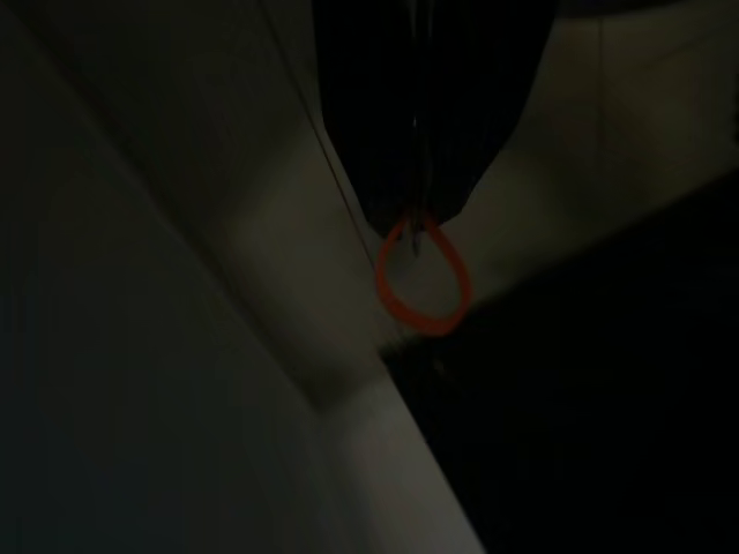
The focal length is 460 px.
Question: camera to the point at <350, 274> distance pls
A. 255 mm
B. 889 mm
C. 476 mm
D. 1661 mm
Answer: B. 889 mm

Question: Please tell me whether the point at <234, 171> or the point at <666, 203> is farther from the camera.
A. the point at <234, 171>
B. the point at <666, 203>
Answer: B. the point at <666, 203>

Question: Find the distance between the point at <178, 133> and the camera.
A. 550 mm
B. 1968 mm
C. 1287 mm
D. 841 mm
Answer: D. 841 mm

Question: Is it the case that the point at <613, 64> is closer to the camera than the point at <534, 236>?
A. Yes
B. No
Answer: A. Yes

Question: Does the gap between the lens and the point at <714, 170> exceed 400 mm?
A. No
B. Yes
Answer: B. Yes

